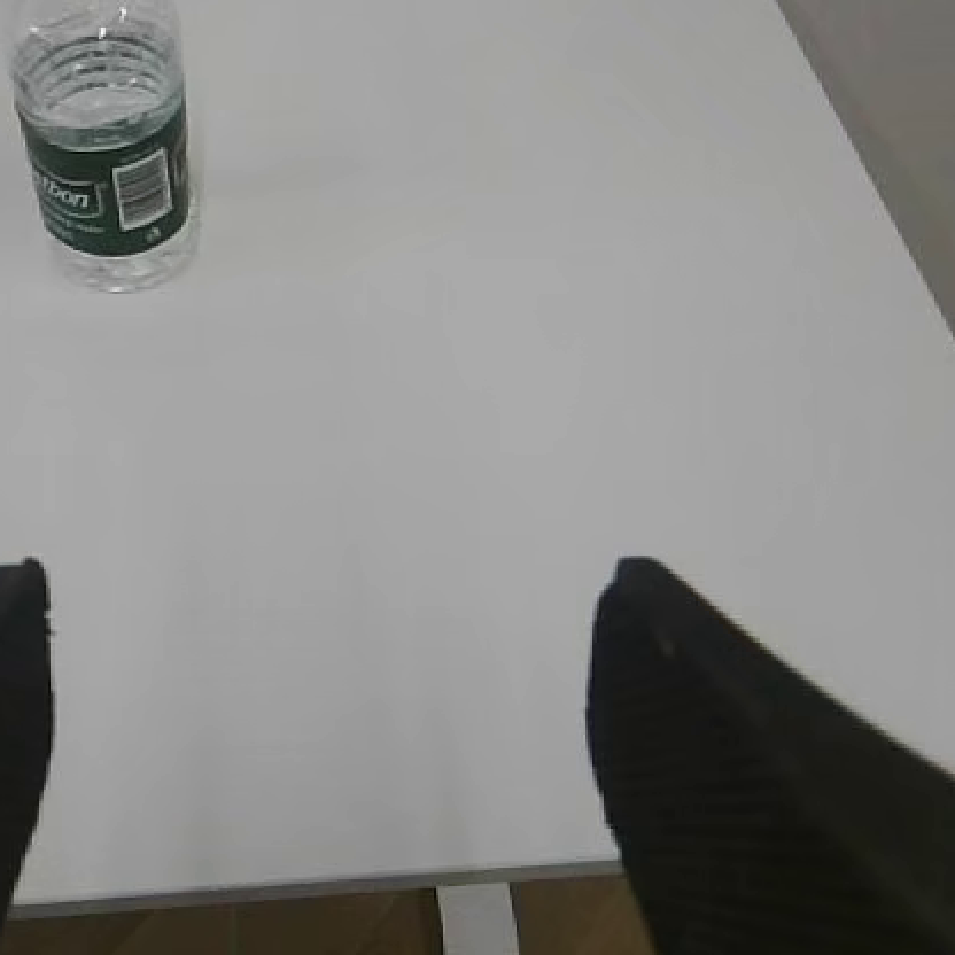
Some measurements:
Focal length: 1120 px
If we only count the gripper's forward direction, how far is the bottle from the fingertips? -> 28.5 cm or so.
Determine the left-right offset of the bottle from the fingertips. -> 6.5 cm to the left, roughly.
